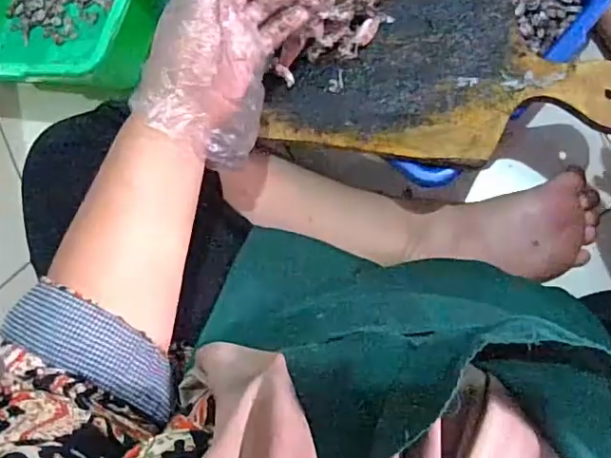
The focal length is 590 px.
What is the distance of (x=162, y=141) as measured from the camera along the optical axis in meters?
0.35

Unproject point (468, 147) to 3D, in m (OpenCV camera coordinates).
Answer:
(0.127, -0.067, 0.450)

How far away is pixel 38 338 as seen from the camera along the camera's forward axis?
32.0 cm

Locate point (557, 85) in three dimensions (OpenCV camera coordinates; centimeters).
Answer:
(20.0, -12.2, 43.5)

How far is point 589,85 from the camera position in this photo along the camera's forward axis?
434mm

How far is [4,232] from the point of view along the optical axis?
69.6cm

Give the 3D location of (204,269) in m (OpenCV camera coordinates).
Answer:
(-0.079, 0.031, 0.456)

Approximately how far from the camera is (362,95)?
469 millimetres

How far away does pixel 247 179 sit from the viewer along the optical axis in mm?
497

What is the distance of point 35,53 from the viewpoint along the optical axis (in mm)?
701

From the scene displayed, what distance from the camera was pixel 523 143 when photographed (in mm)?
582

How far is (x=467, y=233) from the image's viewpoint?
51.2cm
